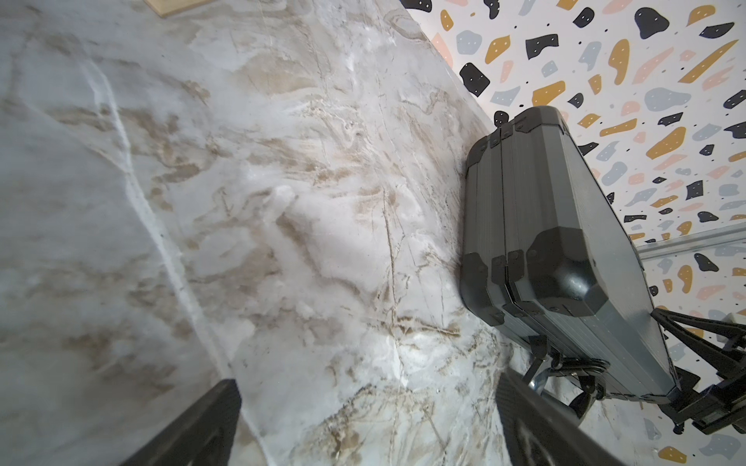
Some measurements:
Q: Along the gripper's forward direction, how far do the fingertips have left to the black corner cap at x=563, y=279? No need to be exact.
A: approx. 9 cm
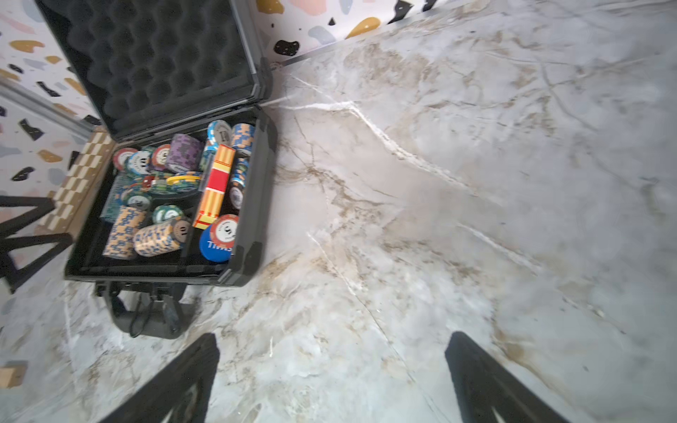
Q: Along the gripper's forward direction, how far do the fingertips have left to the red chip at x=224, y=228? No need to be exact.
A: approx. 19 cm
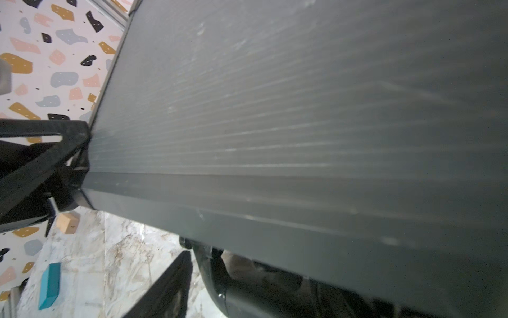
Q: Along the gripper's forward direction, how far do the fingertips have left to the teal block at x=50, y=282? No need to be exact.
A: approx. 12 cm
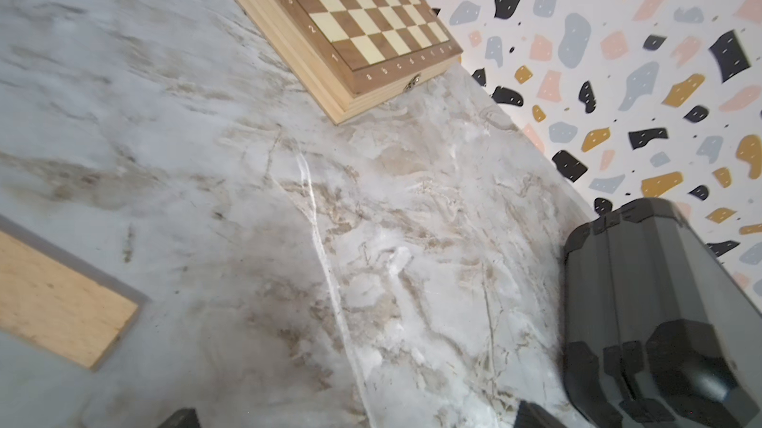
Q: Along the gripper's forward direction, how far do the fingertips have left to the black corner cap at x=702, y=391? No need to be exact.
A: approx. 8 cm
